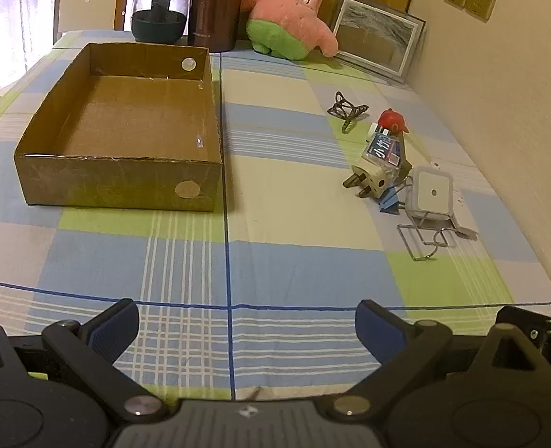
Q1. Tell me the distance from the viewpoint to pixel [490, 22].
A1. It's about 515 millimetres away.

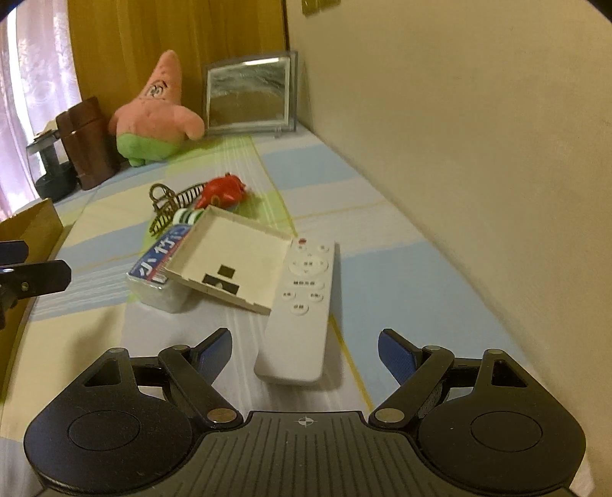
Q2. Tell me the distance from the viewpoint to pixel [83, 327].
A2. It's about 211 millimetres away.

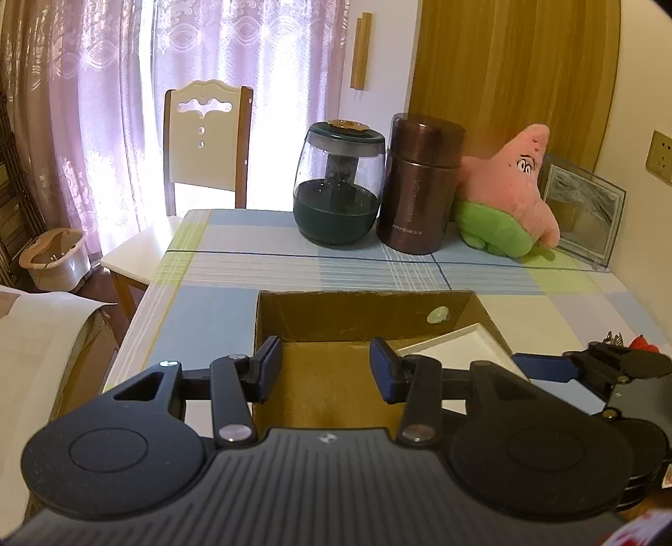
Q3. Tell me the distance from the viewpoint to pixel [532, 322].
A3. It's about 350 millimetres away.

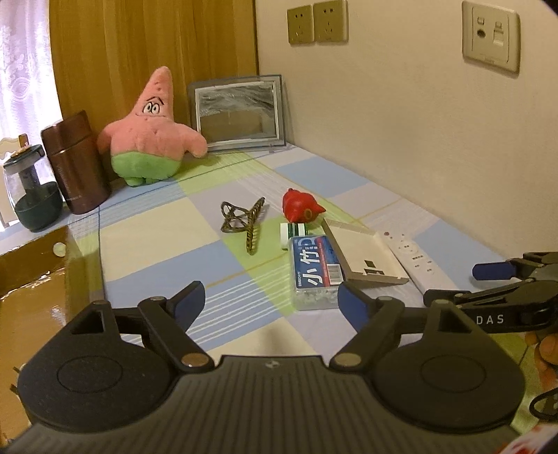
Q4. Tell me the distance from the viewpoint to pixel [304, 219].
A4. It's about 331 millimetres away.

